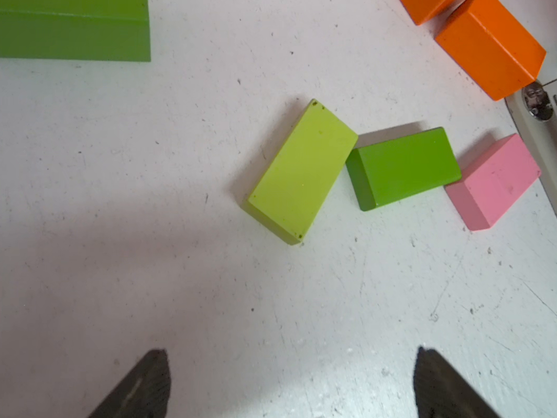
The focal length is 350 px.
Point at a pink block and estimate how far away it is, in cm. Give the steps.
Location: (498, 177)
Opposite edges: (475, 161), (512, 203)
Apparent span = √((512 - 475)² + (203 - 161)²) = 56 px
Real span ≈ 3.1 cm
Distance from the camera = focal length · real span / apparent span = 350 · 3.1 / 56 = 19.4 cm
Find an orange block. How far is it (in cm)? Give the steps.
Location: (491, 46)
Opposite edges: (456, 9), (527, 84)
Apparent span = √((527 - 456)² + (84 - 9)²) = 103 px
Real span ≈ 6.2 cm
Distance from the camera = focal length · real span / apparent span = 350 · 6.2 / 103 = 21.1 cm
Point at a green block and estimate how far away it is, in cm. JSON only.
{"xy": [44, 0], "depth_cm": 12.5}
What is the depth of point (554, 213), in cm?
23.1
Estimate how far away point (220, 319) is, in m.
0.15
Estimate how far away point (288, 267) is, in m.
0.16
